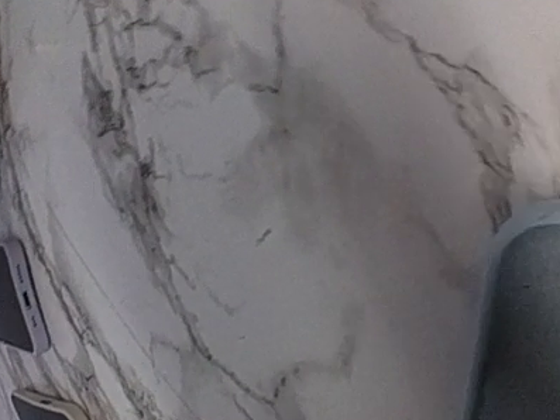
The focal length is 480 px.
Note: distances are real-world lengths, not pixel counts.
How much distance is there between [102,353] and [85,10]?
162 mm

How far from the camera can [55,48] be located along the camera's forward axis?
0.205m

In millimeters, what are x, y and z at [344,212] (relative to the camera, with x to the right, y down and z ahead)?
(16, 1, 119)

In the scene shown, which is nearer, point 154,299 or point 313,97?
point 313,97

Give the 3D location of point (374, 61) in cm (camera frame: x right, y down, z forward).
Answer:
(2.1, -3.5, 10.6)

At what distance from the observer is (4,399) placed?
1.391 feet

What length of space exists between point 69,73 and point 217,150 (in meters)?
0.104

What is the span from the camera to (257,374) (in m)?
0.152

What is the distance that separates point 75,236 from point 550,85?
207 millimetres

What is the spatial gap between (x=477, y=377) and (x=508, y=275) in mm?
28

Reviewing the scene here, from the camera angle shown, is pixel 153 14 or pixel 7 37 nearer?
pixel 153 14

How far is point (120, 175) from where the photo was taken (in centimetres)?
18.2

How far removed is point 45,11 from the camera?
0.688ft

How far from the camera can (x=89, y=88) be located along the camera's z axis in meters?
0.187

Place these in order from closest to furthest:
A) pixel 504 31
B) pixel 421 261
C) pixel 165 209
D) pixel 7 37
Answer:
1. pixel 504 31
2. pixel 421 261
3. pixel 165 209
4. pixel 7 37

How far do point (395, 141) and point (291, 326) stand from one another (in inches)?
2.50

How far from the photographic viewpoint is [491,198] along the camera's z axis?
0.309 ft

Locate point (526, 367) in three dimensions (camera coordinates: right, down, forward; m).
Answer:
(0.056, 0.037, 0.095)

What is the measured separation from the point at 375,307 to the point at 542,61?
0.072m

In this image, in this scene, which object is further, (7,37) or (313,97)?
(7,37)

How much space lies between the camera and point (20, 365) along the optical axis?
0.340 metres

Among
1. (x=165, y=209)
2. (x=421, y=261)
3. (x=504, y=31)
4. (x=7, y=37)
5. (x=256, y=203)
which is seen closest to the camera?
(x=504, y=31)

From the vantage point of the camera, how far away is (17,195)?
26.4 cm
